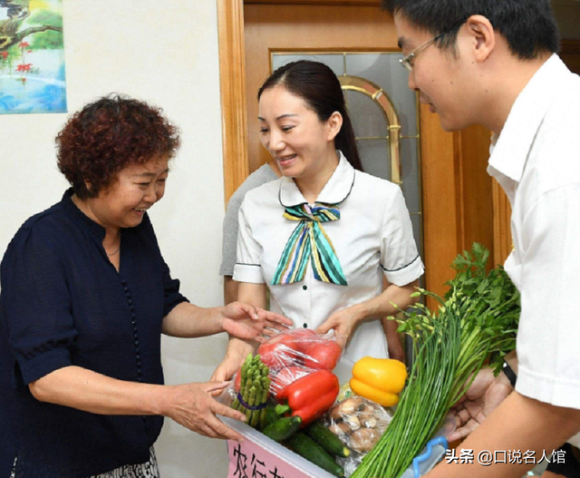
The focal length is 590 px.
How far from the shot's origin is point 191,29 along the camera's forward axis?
96.0 inches

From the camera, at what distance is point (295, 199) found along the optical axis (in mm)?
1672

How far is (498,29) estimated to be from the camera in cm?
84

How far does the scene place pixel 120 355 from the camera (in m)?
1.45

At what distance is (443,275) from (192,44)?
151 cm

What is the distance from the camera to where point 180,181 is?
246 cm

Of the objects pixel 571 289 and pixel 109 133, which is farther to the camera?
pixel 109 133

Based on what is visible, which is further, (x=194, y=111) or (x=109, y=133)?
(x=194, y=111)

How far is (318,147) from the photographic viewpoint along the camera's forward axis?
5.35 feet

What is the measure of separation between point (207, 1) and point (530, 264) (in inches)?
81.6

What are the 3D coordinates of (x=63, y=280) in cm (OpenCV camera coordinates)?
(-51, 9, 134)

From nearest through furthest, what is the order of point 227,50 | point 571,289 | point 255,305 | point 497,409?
point 571,289 → point 497,409 → point 255,305 → point 227,50

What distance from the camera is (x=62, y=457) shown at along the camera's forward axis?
1.41 m

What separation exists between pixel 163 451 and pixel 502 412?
1.98 meters

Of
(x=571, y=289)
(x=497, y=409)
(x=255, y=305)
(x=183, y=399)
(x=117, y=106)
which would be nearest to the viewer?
(x=571, y=289)

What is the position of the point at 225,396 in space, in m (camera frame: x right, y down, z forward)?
(-0.13, 0.32, 1.22)

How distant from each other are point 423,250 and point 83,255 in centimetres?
177

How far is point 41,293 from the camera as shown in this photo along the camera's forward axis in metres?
1.29

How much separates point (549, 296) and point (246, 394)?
0.59 m

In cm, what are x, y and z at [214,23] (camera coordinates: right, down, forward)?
(-31, -89, 245)

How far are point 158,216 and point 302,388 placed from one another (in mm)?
1534

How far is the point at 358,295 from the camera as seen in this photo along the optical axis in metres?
1.67

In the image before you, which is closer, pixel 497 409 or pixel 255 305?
pixel 497 409
